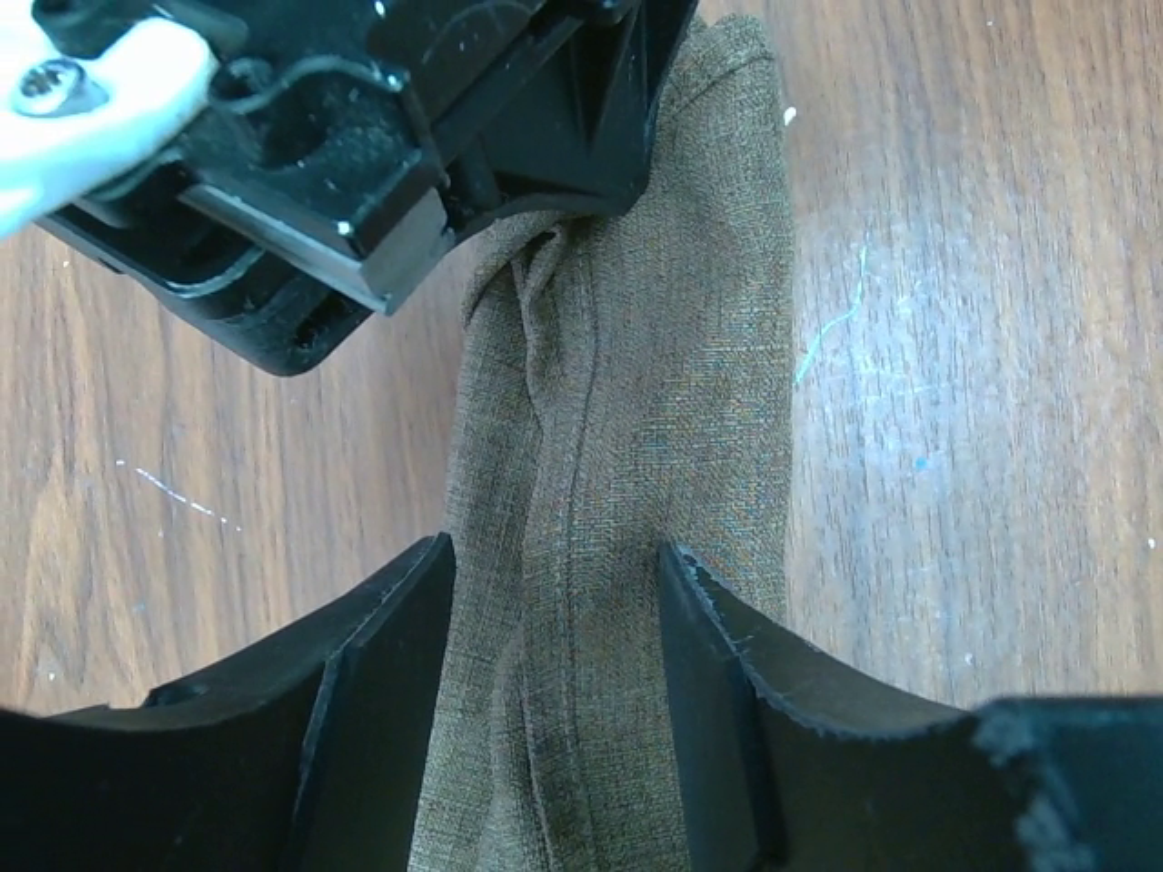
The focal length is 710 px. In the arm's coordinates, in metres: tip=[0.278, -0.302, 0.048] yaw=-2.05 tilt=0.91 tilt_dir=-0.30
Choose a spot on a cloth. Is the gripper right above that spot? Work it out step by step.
Cloth: pixel (624, 413)
Spot straight below the gripper: (561, 555)
Offset right in the picture ≈ 0.012 m
Offset up in the picture ≈ 0.031 m
Picture right, in the arm's axes = (cos(yaw), sin(yaw)) = (cos(-2.05), sin(-2.05)) = (-0.461, -0.887)
Picture up, in the arm's axes = (-sin(yaw), cos(yaw)) = (0.887, -0.461)
Move = offset right × picture right + offset up × picture up = 0.012 × (-0.461, -0.887) + 0.031 × (0.887, -0.461) = (0.022, -0.025) m
Goal = tip + move = (0.278, -0.302) + (0.022, -0.025) = (0.300, -0.327) m
Length of the move = √(0.022² + (-0.025)²) = 0.033 m
Lined up (within 0.02 m)? 0.033 ≥ 0.02, so no
